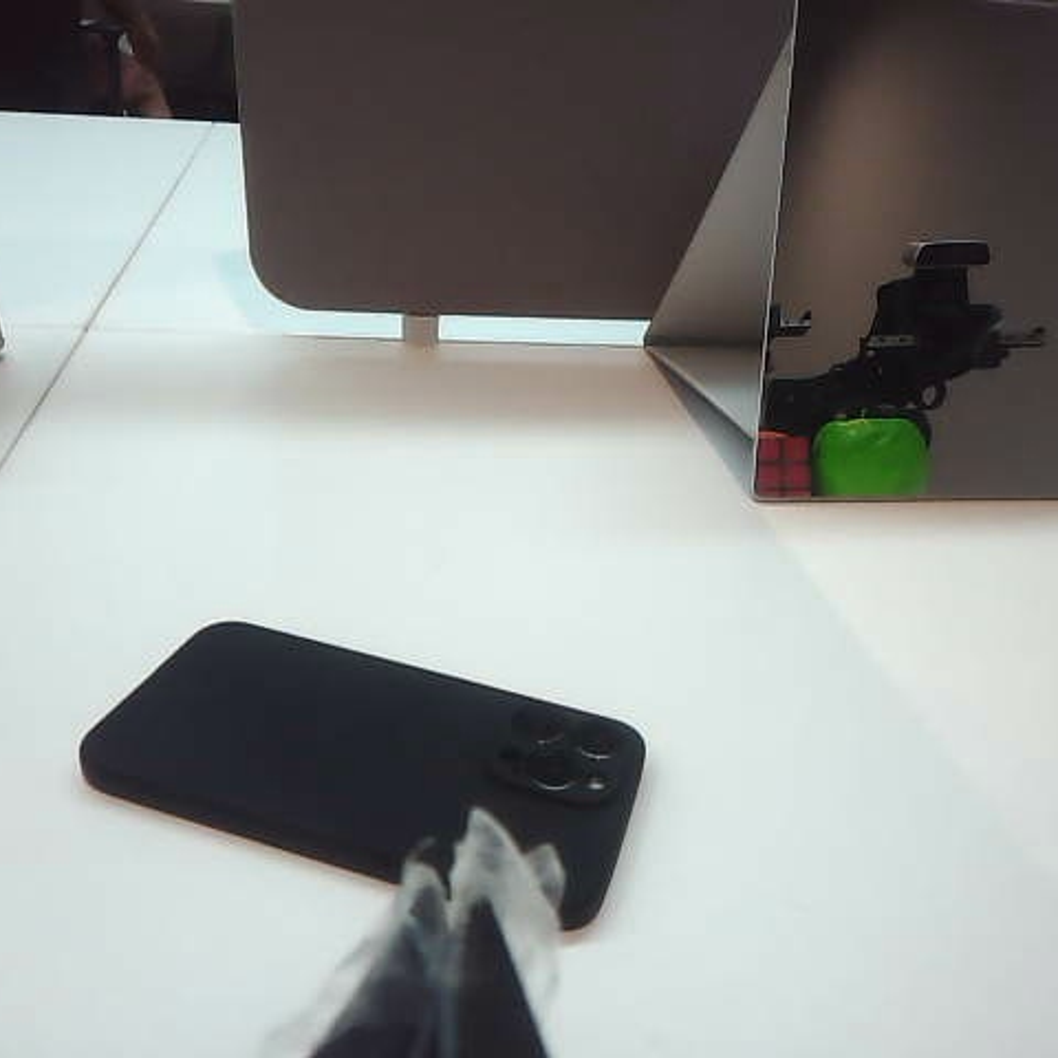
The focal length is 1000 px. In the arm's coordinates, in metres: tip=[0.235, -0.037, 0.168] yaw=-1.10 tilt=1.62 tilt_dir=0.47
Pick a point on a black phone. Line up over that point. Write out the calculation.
Black phone: pixel (355, 757)
Spot straight below the gripper: below the picture
Offset right in the picture ≈ -0.044 m
Offset up in the picture ≈ 0.175 m
Picture right, in the arm's axes = (cos(yaw), sin(yaw)) = (cos(-1.10), sin(-1.10)) = (0.454, -0.891)
Picture up, in the arm's axes = (-sin(yaw), cos(yaw)) = (0.891, 0.454)
Move = offset right × picture right + offset up × picture up = -0.044 × (0.454, -0.891) + 0.175 × (0.891, 0.454) = (0.136, 0.119) m
Goal = tip + move = (0.235, -0.037) + (0.136, 0.119) = (0.371, 0.082) m
Distance to move = √(0.136² + 0.119²) = 0.181 m
Lined up already (within 0.02 m)? 0.181 ≥ 0.02, so no
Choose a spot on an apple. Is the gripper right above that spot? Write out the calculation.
Apple: pixel (871, 457)
Spot straight below the gripper: below the picture
Offset right in the picture ≈ 0.174 m
Offset up in the picture ≈ 0.396 m
Picture right, in the arm's axes = (cos(yaw), sin(yaw)) = (cos(-1.10), sin(-1.10)) = (0.454, -0.891)
Picture up, in the arm's axes = (-sin(yaw), cos(yaw)) = (0.891, 0.454)
Move = offset right × picture right + offset up × picture up = 0.174 × (0.454, -0.891) + 0.396 × (0.891, 0.454) = (0.432, 0.025) m
Goal = tip + move = (0.235, -0.037) + (0.432, 0.025) = (0.667, -0.012) m
Distance to move = √(0.432² + 0.025²) = 0.433 m
Lined up (within 0.02 m)? 0.433 ≥ 0.02, so no
